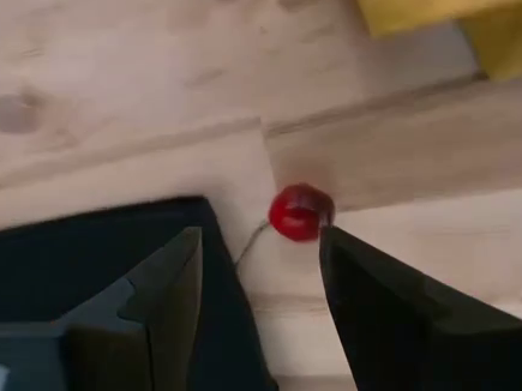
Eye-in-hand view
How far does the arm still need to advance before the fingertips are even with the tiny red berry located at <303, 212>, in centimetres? 2.6 centimetres.
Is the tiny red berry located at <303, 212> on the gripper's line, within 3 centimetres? Yes.
